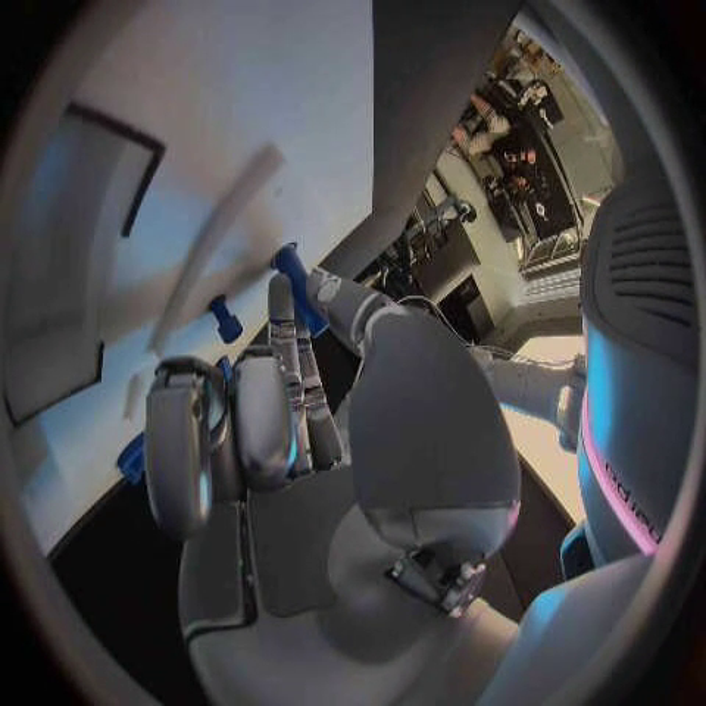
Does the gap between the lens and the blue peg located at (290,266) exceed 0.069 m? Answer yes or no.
yes
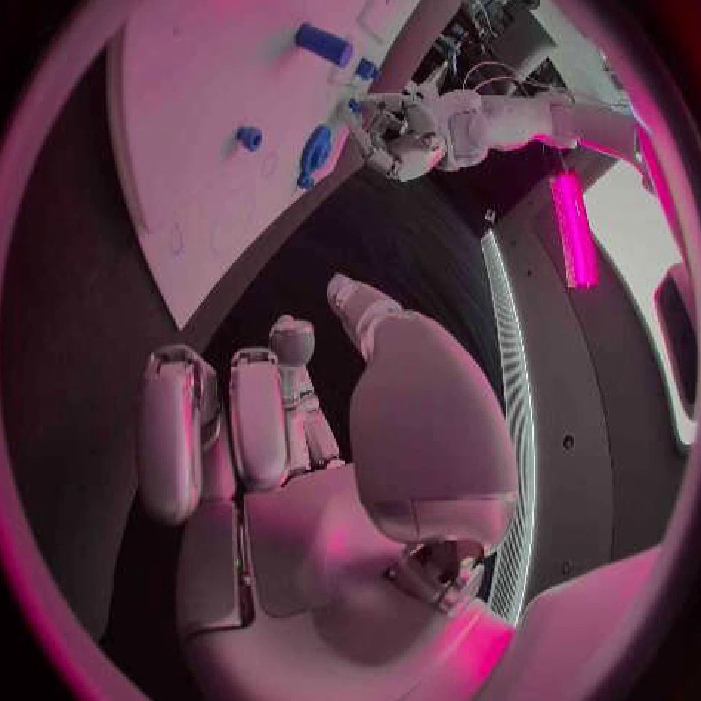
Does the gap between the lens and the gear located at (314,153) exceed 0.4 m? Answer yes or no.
no
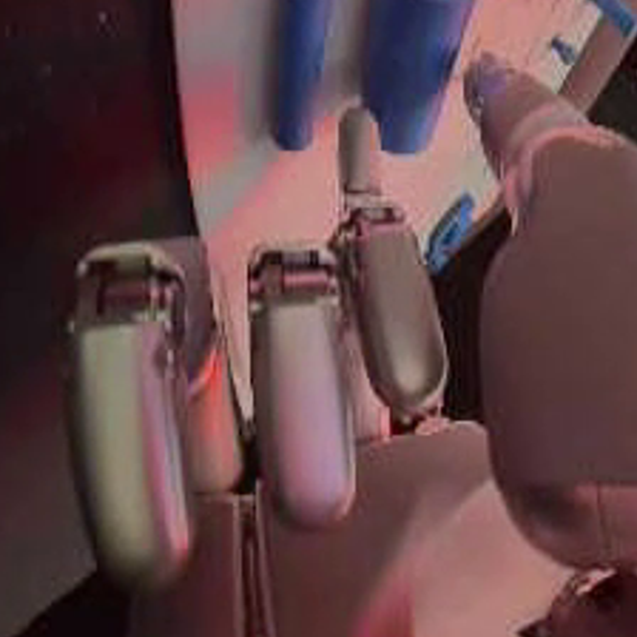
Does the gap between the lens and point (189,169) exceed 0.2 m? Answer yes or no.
no
